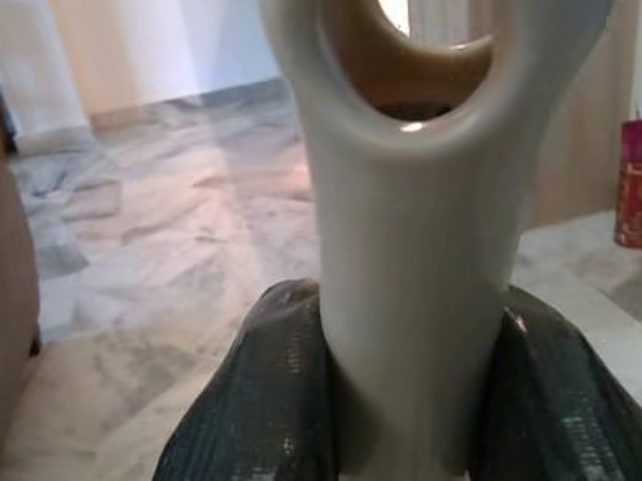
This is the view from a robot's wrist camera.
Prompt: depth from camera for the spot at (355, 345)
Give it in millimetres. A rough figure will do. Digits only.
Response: 71

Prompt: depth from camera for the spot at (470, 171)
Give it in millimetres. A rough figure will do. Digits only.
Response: 58

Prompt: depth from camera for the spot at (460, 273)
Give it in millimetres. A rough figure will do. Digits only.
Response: 64

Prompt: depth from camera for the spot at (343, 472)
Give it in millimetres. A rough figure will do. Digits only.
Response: 86

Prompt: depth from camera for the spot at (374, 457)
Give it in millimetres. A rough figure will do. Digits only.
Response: 81

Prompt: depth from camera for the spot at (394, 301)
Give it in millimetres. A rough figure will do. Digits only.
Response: 66

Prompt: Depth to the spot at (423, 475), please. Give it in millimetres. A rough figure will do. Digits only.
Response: 83

